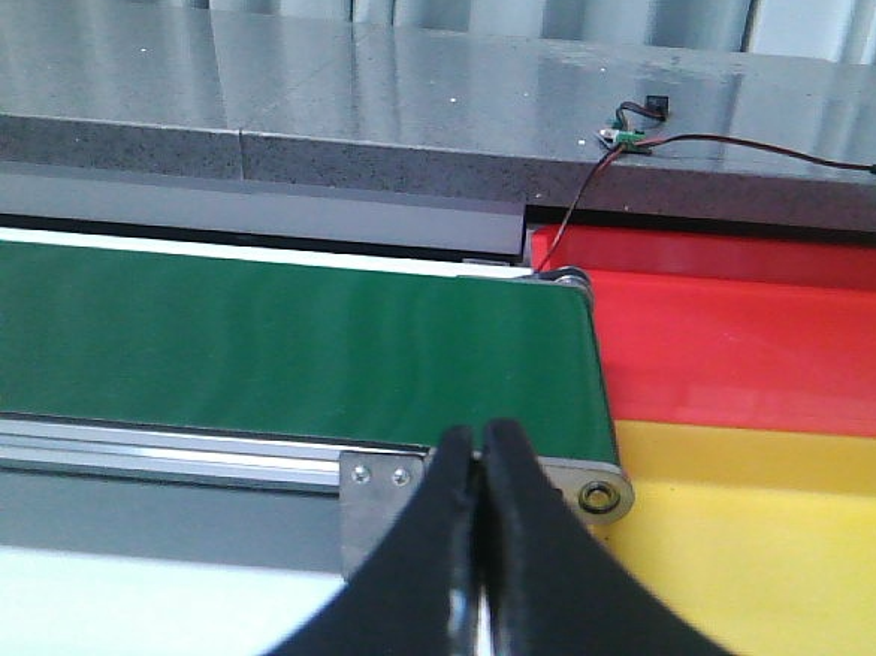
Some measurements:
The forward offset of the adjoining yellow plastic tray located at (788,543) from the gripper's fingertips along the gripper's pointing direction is 0.184 m.
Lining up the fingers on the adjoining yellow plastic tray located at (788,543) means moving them 0.142 m right and 0.165 m down.
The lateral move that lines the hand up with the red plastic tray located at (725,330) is 0.174 m right.
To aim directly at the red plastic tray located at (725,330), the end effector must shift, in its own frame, down.
